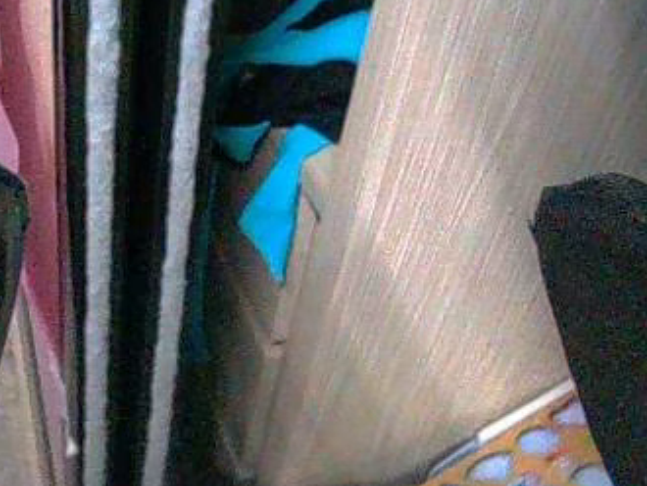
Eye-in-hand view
Question: Could you tell me how far apart the spot at pixel column 244, row 436 and the spot at pixel column 238, row 287 really are in cm? Digits only.
Answer: 13.1

Question: How far does the camera sit from the spot at pixel column 273, row 228 in cm? Digits only.
Answer: 49.2

Question: Can you tell how far the pale wooden inner panel at column 516, row 91 is from the camera in cm? Digits only.
Answer: 41.1

Question: From the camera, how far is the spot at pixel column 328, row 414 in cm? Digits only.
Answer: 55.5

Question: Judging from the image, how far is the pale wooden inner panel at column 516, row 91 from the spot at pixel column 491, row 289 in cm? Digits only.
Answer: 15.5

Question: does the spot at pixel column 91, row 330 sit further than 90 centimeters away from the lens
Answer: nope

Question: Say which is nearer to the lens: the spot at pixel column 449, row 85 or the spot at pixel column 244, row 436.
Answer: spot at pixel column 449, row 85

